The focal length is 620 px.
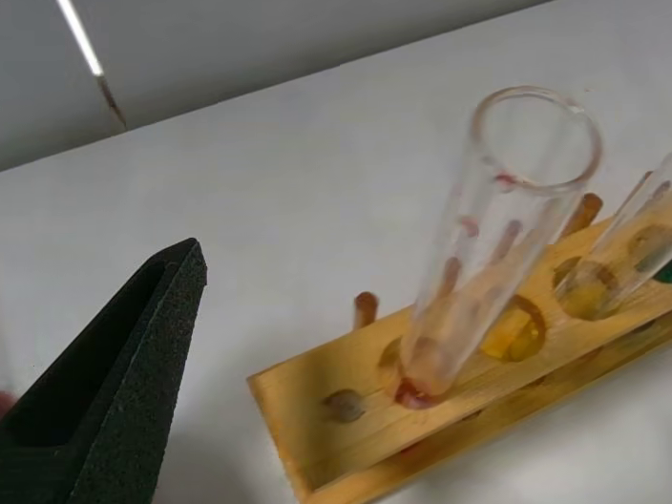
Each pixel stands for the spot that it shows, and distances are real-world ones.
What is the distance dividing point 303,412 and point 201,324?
12.5 centimetres

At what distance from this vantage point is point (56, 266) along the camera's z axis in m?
0.29

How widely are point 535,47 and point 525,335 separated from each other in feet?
0.80

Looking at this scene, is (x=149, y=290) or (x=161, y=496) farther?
(x=161, y=496)

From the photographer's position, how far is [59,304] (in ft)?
0.93

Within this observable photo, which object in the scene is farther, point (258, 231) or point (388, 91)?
point (388, 91)

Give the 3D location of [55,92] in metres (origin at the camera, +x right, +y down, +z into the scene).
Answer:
(-0.134, -0.077, 0.314)

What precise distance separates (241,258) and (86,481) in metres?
0.22

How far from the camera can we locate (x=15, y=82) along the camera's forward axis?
0.990ft

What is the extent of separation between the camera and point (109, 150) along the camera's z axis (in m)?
0.33

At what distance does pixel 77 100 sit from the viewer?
12.71 inches

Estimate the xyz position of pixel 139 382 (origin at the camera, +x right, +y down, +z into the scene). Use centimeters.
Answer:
(-2.8, 1.9, 9.2)

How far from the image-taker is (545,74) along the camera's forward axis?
0.35 metres

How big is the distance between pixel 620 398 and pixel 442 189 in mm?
131

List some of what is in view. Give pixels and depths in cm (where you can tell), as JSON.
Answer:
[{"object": "rack", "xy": [325, 474], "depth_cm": 15.7}, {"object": "red tube", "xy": [502, 225]}]

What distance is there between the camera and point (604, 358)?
0.25 metres

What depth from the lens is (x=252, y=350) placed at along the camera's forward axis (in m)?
0.27

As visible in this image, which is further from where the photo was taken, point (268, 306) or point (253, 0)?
point (253, 0)
